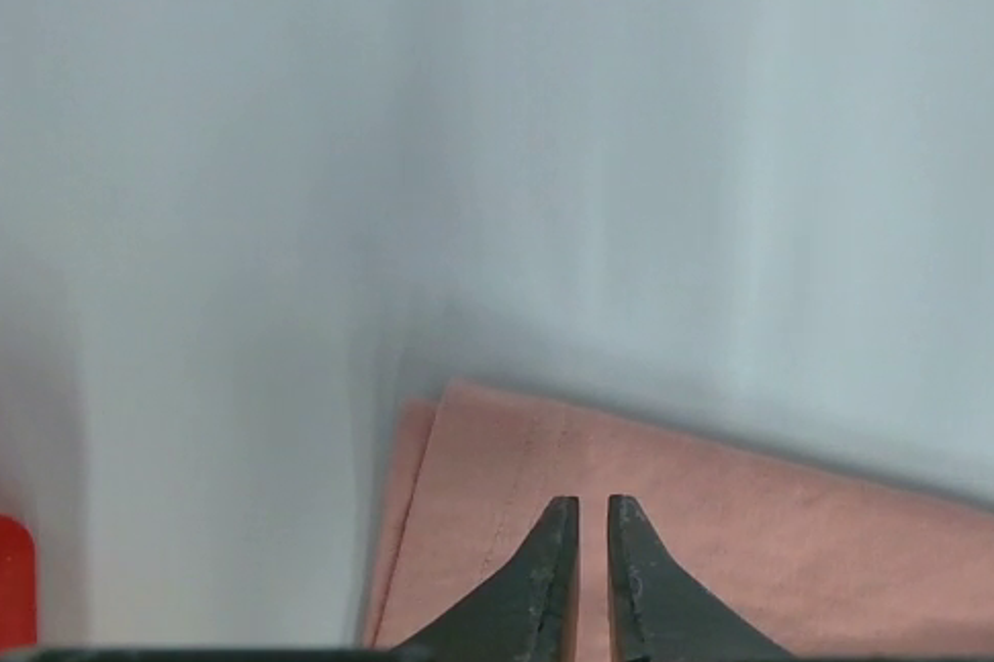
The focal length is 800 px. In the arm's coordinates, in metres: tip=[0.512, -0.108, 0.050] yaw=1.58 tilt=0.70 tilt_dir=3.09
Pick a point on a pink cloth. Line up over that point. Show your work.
Pink cloth: pixel (841, 566)
Spot straight below the gripper: (582, 463)
Error right in the image ~ 0.063 m
Error up in the image ~ -0.029 m
Image right, in the arm's axes = (cos(yaw), sin(yaw)) = (cos(1.58), sin(1.58)) = (-0.009, 1.000)
Image up, in the arm's axes = (-sin(yaw), cos(yaw)) = (-1.000, -0.009)
Move = error right * image right + error up * image up = 0.063 * (-0.009, 1.000) + (-0.029) * (-1.000, -0.009) = (0.028, 0.063) m
Target = tip + move = (0.512, -0.108) + (0.028, 0.063) = (0.540, -0.045) m
Length of the move = sqrt(0.028**2 + 0.063**2) = 0.069 m
Already lined up (within 0.02 m)? 0.069 >= 0.02, so no
